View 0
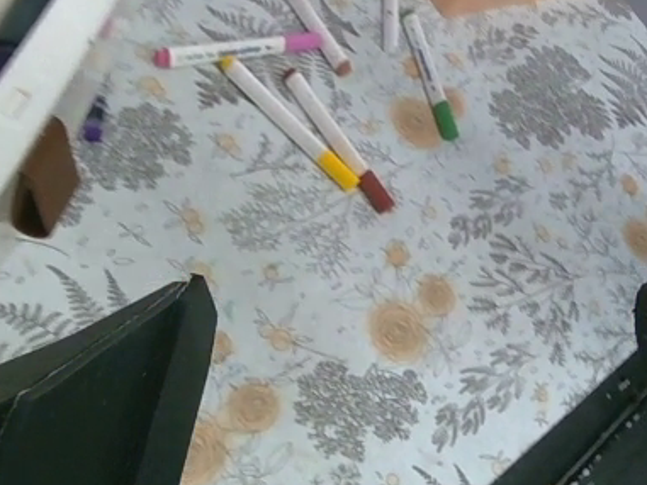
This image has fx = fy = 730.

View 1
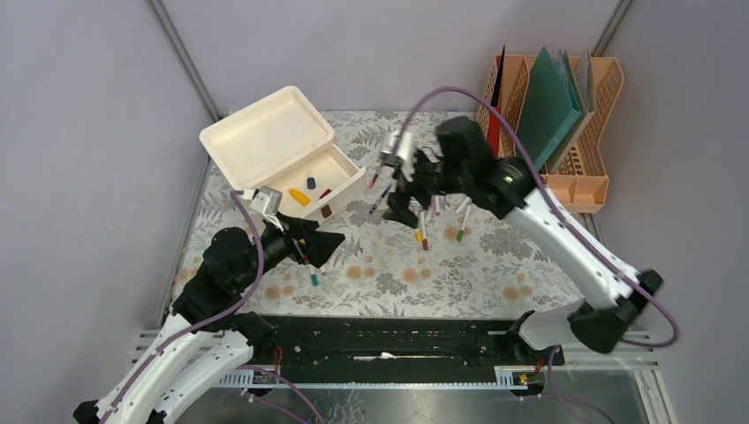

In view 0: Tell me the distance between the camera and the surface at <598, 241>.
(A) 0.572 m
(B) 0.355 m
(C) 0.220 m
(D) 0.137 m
A
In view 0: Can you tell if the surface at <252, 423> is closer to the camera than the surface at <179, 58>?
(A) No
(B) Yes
B
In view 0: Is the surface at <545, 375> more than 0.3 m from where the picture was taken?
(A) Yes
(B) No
A
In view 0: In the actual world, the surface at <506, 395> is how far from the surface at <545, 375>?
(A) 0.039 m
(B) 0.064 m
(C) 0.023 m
A
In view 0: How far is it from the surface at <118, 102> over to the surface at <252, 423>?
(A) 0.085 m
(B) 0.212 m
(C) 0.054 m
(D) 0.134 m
B
